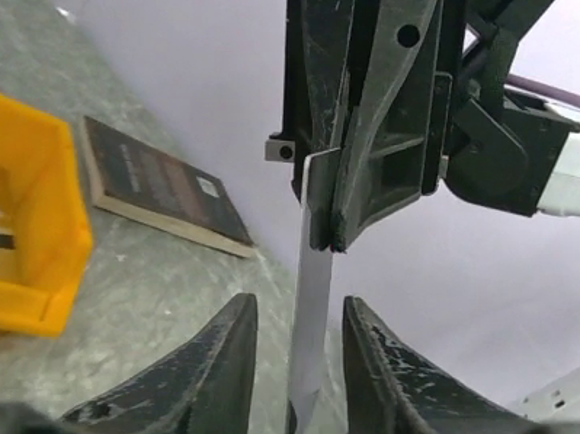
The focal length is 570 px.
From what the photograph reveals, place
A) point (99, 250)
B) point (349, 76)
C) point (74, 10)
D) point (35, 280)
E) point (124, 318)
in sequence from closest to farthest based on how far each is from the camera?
point (349, 76) < point (35, 280) < point (124, 318) < point (99, 250) < point (74, 10)

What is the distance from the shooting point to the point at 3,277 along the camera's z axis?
40.0 centimetres

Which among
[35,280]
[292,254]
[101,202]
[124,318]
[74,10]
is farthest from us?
[74,10]

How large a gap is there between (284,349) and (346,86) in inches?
18.53

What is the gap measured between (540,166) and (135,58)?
682 millimetres

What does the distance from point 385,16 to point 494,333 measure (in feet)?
2.022

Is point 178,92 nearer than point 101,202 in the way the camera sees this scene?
No

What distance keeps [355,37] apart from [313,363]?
0.116 meters

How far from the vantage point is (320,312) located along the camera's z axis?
0.155m

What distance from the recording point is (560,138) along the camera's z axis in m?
0.302

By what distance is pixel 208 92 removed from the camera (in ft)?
2.668

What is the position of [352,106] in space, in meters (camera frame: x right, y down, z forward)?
(0.021, -0.037, 0.192)

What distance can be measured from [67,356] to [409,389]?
1.223ft

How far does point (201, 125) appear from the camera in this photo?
32.46 inches

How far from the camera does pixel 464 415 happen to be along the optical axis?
0.079 m

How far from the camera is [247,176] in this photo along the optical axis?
2.651 ft

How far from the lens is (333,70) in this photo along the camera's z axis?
19.0 centimetres

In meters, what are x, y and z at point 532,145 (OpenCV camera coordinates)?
(0.131, -0.038, 0.304)

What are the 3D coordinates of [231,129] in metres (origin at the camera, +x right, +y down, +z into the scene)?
(-0.081, -0.122, 0.808)

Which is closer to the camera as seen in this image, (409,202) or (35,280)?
(409,202)

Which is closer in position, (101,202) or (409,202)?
(409,202)

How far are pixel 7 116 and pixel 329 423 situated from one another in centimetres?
41.4

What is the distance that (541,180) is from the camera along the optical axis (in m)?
0.313
